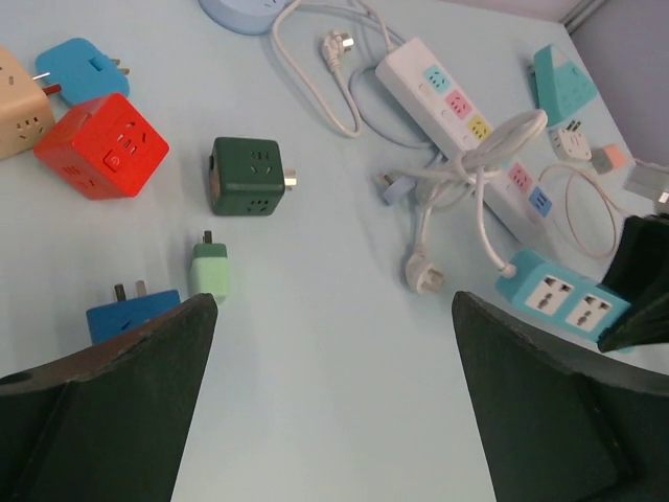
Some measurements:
> With the red plug near (102, 146) as the destination, does the blue outlet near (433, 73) travel closer to the camera or farther from the camera?
Closer
> To get the white plug near (570, 145) over to the blue outlet, would it have to go right or left in the image?
Left
> The blue outlet stays where it is. Does the red plug near (102, 146) need to be moved left or right to reach it?
Right
> Compared with 20 cm, is the red plug near (102, 146) wider?
No
